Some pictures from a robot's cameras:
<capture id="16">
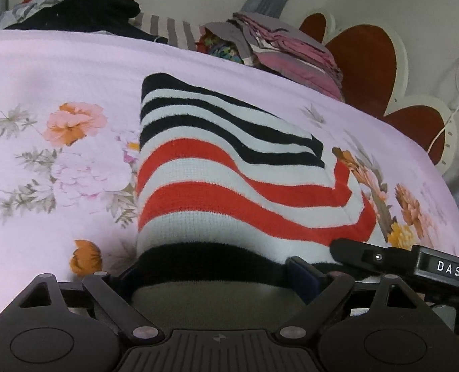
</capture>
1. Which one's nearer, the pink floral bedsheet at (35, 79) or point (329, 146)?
pink floral bedsheet at (35, 79)
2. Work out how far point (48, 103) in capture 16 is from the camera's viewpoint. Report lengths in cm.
19.3
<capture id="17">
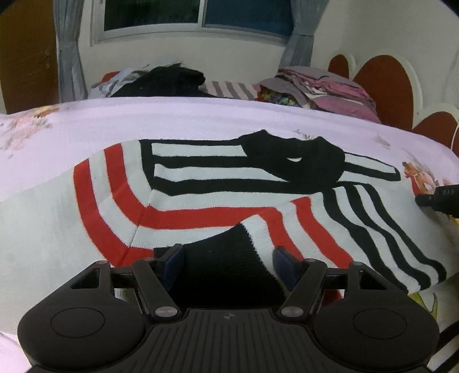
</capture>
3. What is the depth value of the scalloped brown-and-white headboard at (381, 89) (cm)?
98.1
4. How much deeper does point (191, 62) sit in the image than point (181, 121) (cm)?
109.3
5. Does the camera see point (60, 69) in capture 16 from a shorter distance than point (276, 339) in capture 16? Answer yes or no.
No
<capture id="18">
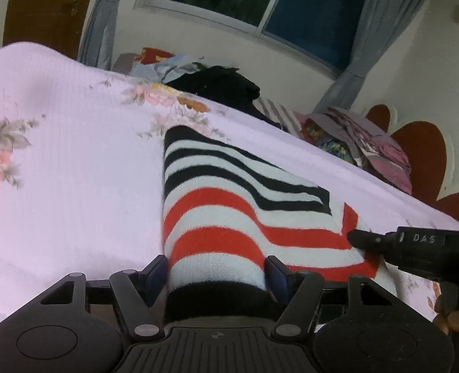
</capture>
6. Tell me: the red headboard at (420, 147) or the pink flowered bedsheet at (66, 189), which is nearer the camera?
pink flowered bedsheet
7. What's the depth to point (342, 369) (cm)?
4.0
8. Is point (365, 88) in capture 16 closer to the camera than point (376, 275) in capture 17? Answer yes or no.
No
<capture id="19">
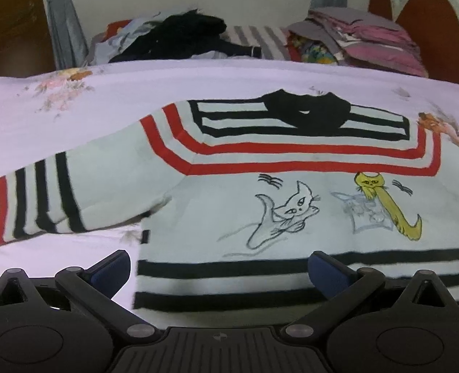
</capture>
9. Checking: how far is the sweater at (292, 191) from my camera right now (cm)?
31.6
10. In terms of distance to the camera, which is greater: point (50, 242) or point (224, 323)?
point (50, 242)
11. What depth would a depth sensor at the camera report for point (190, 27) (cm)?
111.9
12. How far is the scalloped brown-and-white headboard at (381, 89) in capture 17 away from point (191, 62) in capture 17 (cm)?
137.7
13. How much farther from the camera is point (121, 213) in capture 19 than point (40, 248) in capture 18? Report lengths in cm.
16.3
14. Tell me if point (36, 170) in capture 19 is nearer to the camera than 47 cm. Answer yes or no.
Yes
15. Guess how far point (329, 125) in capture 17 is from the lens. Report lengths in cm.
37.4
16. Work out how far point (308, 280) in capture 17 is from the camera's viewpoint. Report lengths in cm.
8.1
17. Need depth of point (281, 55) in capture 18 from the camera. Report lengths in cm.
154.1
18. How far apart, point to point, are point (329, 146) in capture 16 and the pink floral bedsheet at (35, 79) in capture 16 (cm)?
41.1
